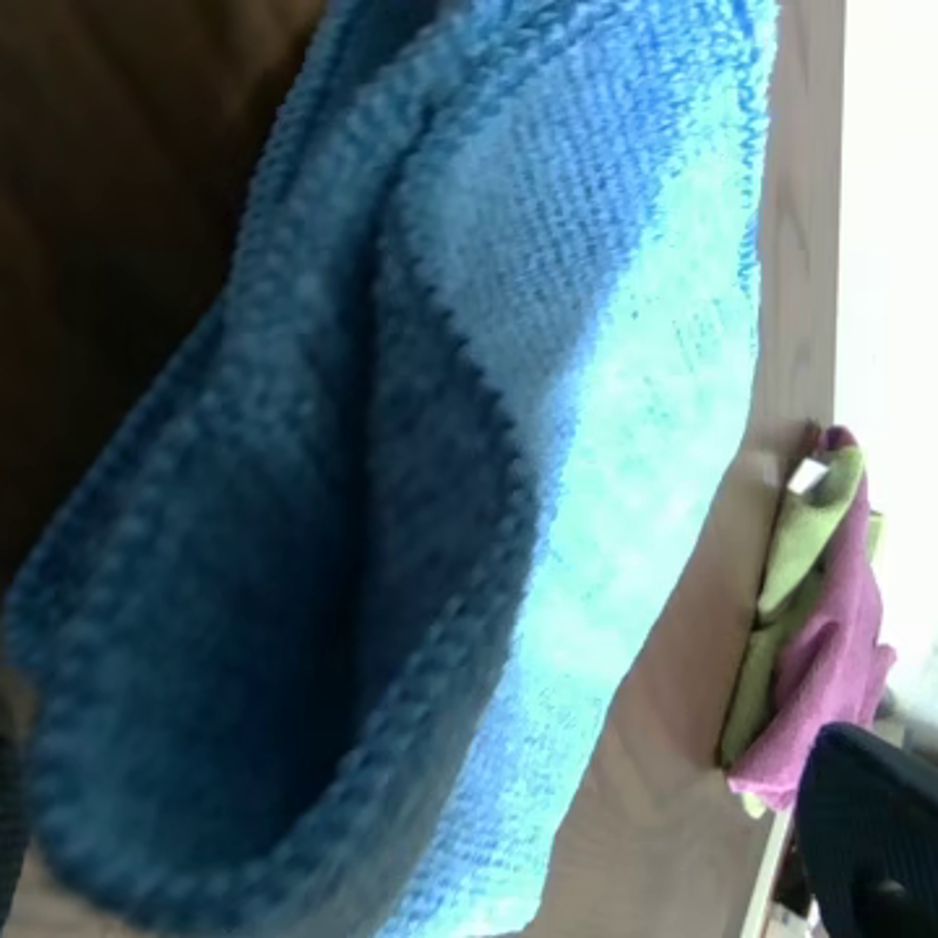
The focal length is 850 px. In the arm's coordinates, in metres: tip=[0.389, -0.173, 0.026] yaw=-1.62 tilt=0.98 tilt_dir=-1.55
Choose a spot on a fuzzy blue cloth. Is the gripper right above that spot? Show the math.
Fuzzy blue cloth: pixel (350, 574)
Spot straight below the gripper: (153, 655)
Gap right in the image: about 0.002 m
Gap up in the image: about 0.022 m
Image right, in the arm's axes = (cos(yaw), sin(yaw)) = (cos(-1.62), sin(-1.62)) = (-0.049, -0.999)
Image up, in the arm's axes = (-sin(yaw), cos(yaw)) = (0.999, -0.049)
Move = gap right * image right + gap up * image up = 0.002 * (-0.049, -0.999) + 0.022 * (0.999, -0.049) = (0.022, -0.003) m
Goal = tip + move = (0.389, -0.173) + (0.022, -0.003) = (0.411, -0.176) m
Distance to move = sqrt(0.022^2 + (-0.003)^2) = 0.022 m
Lined up (within 0.02 m)? 0.022 >= 0.02, so no
